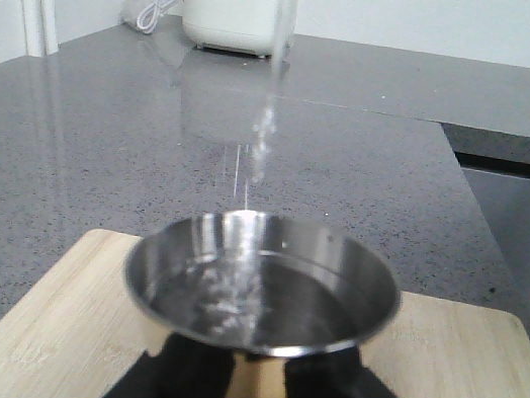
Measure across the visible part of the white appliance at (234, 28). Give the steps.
Actual span: about 20.7 cm
Endpoints: (184, 28), (293, 28)
Span in pixels = 293 - 184 = 109 px
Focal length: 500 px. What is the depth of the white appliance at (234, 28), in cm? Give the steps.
Distance = focal length * actual span / span in pixels = 500 * 20.7 / 109 = 95.0 cm
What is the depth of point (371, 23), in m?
1.197
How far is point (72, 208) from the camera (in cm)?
38.8
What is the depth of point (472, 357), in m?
0.270
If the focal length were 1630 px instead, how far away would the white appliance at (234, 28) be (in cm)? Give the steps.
Distance = focal length * actual span / span in pixels = 1630 * 20.7 / 109 = 309.6 cm
